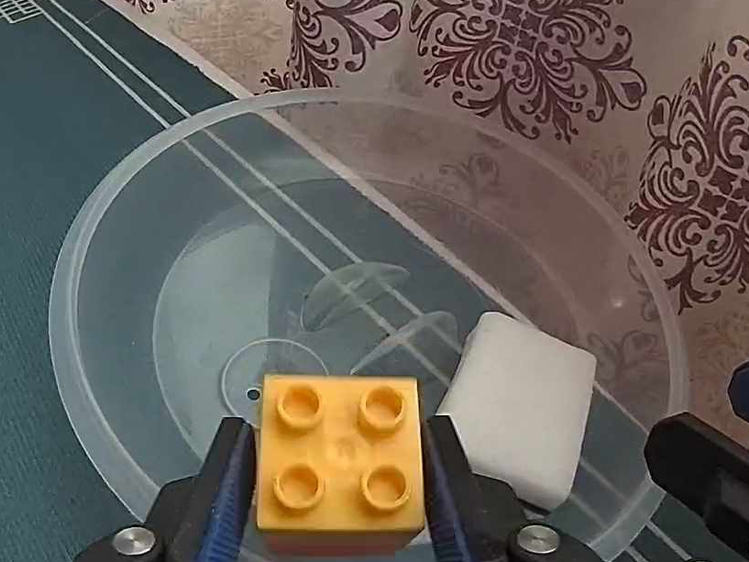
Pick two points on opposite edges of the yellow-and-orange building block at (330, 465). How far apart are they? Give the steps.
Real size ≈ 2.8 cm
Edge pixels: (258, 465), (421, 465)
Size in the image = 421 - 258 = 163 px
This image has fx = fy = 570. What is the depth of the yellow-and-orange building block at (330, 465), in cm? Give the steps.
Depth = focal length · real size / size in the image = 570 · 2.8 / 163 = 9.8 cm
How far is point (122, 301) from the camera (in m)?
0.184
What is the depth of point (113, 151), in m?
0.258
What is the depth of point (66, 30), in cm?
33.9
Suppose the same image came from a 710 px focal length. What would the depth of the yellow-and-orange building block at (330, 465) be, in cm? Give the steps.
Depth = focal length · real size / size in the image = 710 · 2.8 / 163 = 12.2 cm
